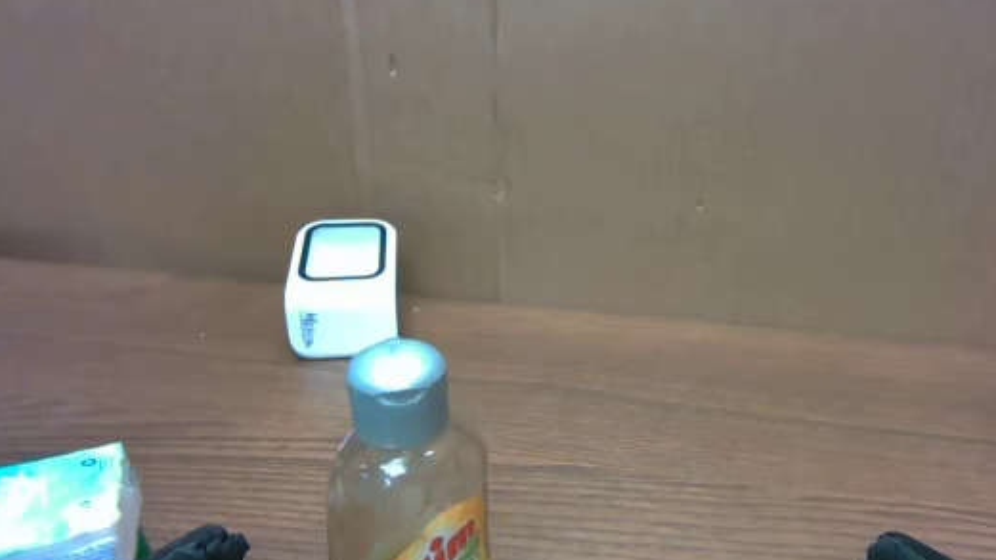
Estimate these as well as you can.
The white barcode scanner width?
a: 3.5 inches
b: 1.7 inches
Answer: a: 3.5 inches
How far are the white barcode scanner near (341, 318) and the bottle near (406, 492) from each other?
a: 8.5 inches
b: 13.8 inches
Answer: b: 13.8 inches
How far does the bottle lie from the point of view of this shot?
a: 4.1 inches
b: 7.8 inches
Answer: b: 7.8 inches
